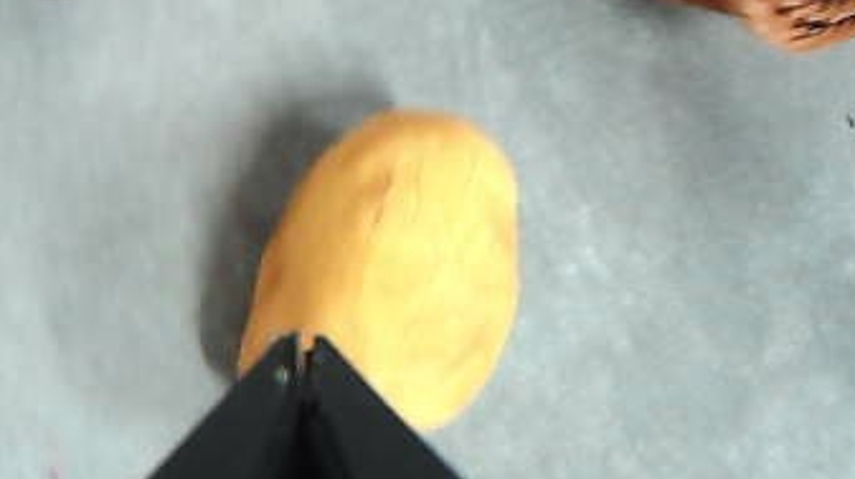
(1) Gripper aimed at the smooth orange-brown potato, within 20 mm? Return a boolean.
Solution: False
(2) Distance the end effector must still advance to come level with the smooth orange-brown potato? Report lengths in millimetres. Digits only.
Solution: 119
